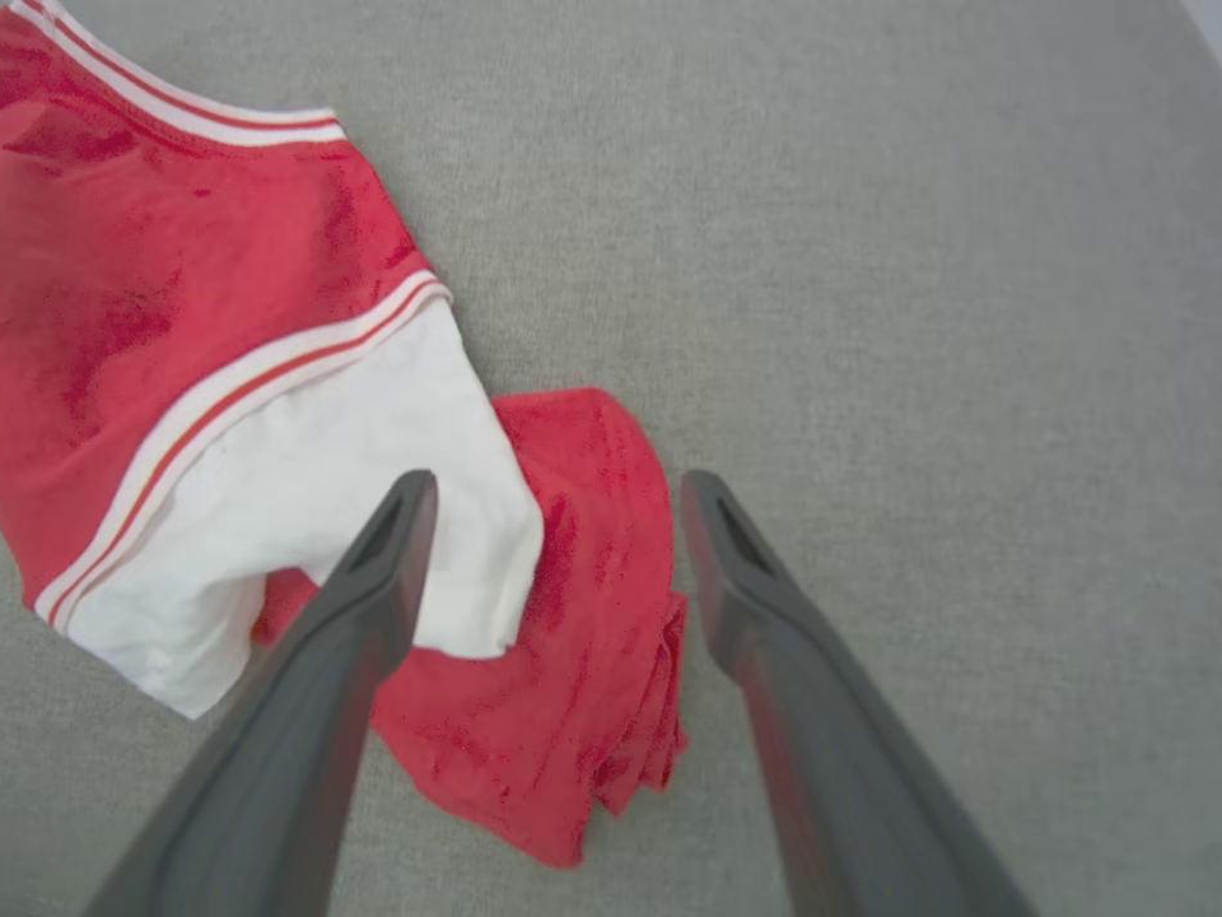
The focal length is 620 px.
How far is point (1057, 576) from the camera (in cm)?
17.5
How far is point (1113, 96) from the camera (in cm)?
25.3
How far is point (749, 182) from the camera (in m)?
0.239
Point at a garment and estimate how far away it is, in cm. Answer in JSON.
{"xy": [159, 320], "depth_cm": 20.5}
